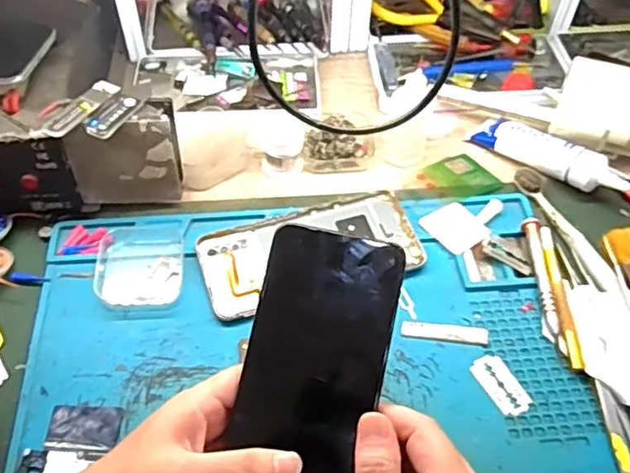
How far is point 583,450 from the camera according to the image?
376 mm

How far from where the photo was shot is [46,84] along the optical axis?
0.458 metres

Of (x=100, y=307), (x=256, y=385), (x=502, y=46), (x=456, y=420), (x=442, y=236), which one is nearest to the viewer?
(x=256, y=385)

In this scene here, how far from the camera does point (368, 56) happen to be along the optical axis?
63.4 cm

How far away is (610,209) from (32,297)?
455mm

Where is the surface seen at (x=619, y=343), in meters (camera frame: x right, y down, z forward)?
(0.200, 0.073, 0.418)

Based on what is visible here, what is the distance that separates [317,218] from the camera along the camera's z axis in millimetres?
482

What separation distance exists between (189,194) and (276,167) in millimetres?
77

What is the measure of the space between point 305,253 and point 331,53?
0.355 metres

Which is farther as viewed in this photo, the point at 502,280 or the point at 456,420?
the point at 502,280

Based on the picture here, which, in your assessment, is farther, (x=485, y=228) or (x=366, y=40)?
(x=366, y=40)

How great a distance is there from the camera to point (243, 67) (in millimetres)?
610

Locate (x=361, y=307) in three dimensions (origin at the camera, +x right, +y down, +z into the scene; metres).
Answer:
(0.025, 0.040, 0.337)

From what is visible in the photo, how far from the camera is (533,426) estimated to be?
1.267 ft

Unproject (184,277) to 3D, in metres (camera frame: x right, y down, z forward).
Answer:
(-0.098, 0.031, 0.444)

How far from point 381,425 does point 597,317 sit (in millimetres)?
205

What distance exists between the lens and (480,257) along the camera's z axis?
1.542 feet

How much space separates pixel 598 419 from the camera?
0.388 meters

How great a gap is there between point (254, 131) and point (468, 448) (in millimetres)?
298

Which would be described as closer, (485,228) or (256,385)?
(256,385)

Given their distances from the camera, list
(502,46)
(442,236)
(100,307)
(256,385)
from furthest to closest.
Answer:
(502,46)
(442,236)
(100,307)
(256,385)

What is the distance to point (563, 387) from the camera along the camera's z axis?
1.325 feet

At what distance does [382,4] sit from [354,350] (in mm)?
433
